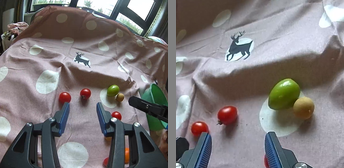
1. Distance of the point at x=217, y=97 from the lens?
The point at x=217, y=97 sits 26.7 centimetres from the camera.
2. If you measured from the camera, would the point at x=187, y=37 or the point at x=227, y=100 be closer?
Of the point at x=227, y=100 and the point at x=187, y=37, the one nearer the lens is the point at x=227, y=100.
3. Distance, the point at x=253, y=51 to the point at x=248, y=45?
The point at x=253, y=51 and the point at x=248, y=45 are 2.6 centimetres apart.
